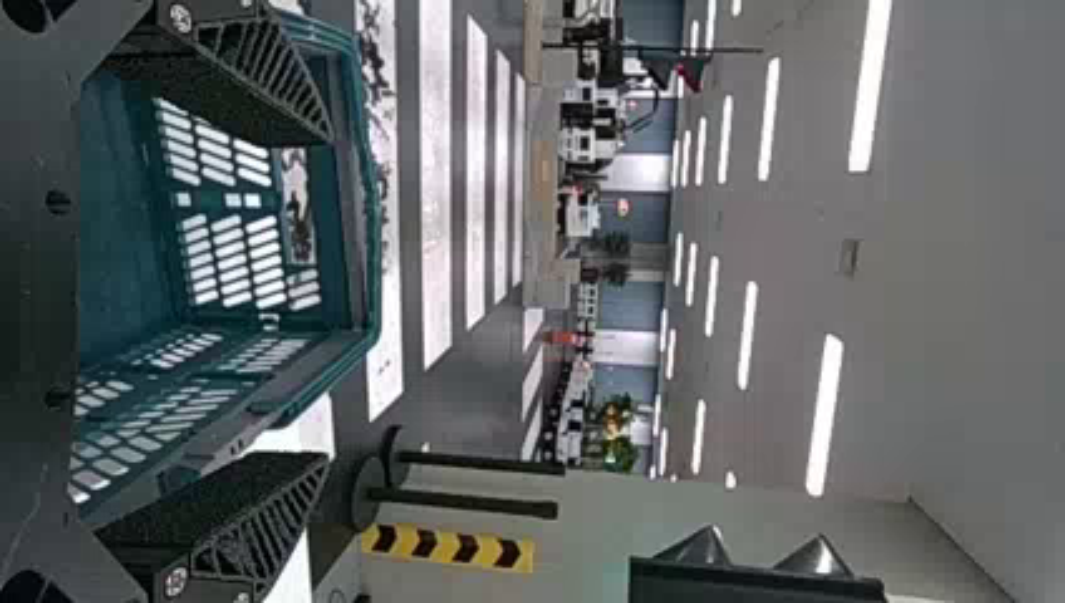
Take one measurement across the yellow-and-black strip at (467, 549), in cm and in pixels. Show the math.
Actual span ≈ 78.8 cm
Edges: (362, 537), (534, 558)
Span in pixels = √((534 - 362)² + (558 - 537)²) = 173 px
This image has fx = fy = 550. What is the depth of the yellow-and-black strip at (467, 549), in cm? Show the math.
Distance = focal length × actual span / span in pixels = 550 × 78.8 / 173 = 250.5 cm
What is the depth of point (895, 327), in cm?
308.5
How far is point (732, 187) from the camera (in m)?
7.479
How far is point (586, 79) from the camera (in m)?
8.409
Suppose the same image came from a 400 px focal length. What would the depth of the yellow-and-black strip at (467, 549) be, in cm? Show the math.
Distance = focal length × actual span / span in pixels = 400 × 78.8 / 173 = 182.2 cm
